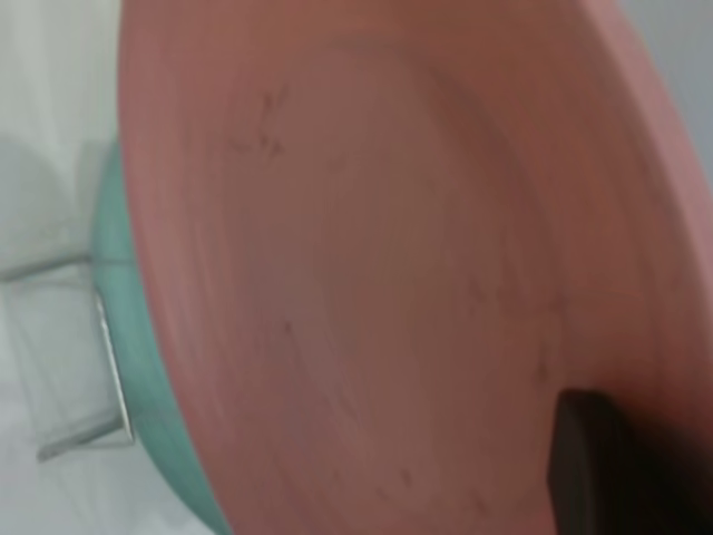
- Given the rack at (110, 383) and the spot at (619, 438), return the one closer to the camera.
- the spot at (619, 438)
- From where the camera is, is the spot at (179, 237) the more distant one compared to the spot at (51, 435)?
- no
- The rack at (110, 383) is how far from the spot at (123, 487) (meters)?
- 0.053 metres
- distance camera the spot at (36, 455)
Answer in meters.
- 0.320 metres
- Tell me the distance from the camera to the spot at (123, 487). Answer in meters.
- 0.345 metres
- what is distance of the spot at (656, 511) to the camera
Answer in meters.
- 0.084 metres
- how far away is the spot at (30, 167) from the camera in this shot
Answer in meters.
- 0.333 metres
